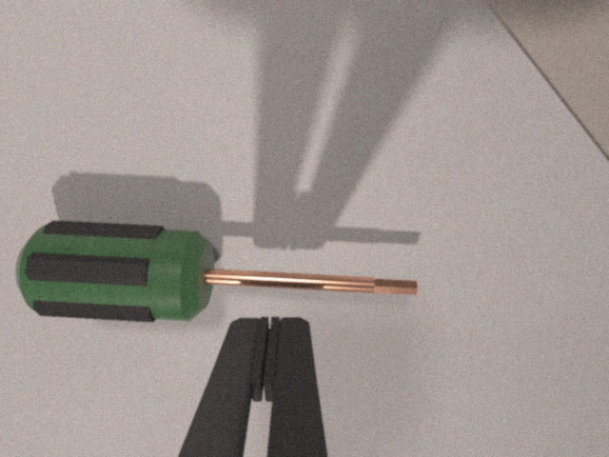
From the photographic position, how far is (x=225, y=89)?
0.293ft

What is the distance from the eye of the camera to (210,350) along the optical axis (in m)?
0.127

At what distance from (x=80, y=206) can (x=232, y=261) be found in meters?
0.040

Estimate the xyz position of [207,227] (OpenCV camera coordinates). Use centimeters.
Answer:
(-2.4, 0.0, 10.6)

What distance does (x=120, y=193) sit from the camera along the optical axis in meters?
0.103

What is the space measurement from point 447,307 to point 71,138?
103 mm

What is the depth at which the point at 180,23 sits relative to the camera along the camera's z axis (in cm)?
8.3

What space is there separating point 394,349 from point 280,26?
3.60 inches

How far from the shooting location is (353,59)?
0.085m

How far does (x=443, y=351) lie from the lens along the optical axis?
0.404 ft

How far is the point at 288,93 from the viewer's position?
8.9cm

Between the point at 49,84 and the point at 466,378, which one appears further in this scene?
the point at 466,378

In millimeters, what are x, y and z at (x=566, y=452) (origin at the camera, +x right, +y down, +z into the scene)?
(89, 76, 143)

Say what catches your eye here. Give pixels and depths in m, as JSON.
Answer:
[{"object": "screwdriver", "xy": [147, 273], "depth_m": 0.089}]

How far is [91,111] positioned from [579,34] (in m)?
0.102

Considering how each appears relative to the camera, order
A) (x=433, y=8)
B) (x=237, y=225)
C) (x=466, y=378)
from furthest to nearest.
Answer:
(x=466, y=378)
(x=237, y=225)
(x=433, y=8)

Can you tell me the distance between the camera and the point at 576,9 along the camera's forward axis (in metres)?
0.080

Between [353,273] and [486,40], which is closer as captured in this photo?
[486,40]
